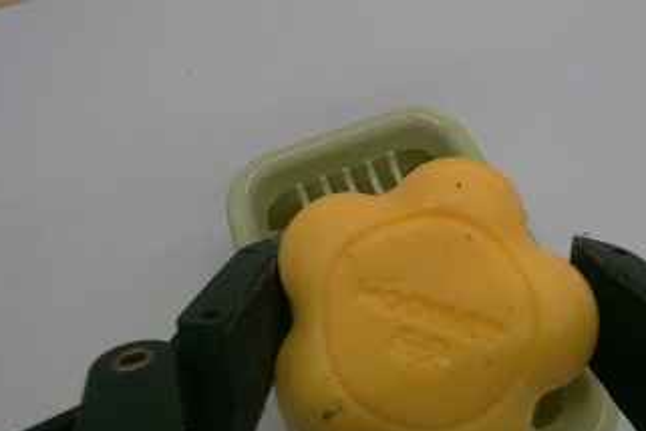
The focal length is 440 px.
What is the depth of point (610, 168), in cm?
17.8
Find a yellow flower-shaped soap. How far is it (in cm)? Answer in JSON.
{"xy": [445, 319], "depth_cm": 7.2}
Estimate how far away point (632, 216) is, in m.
0.168
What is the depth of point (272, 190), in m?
0.150
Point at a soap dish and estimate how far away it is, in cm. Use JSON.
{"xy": [359, 158], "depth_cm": 15.5}
